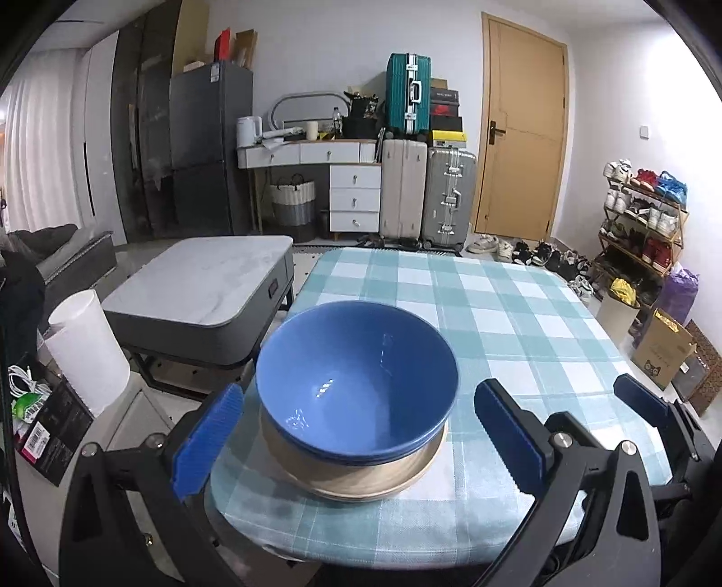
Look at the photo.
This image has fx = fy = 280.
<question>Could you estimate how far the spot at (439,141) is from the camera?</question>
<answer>5.4 feet</answer>
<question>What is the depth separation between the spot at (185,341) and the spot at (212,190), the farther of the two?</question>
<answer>3.5 feet</answer>
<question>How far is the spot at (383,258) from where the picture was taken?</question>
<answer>2.3 feet</answer>
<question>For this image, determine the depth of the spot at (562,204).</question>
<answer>6.9 feet</answer>
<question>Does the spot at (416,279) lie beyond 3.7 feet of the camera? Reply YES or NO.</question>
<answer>NO</answer>
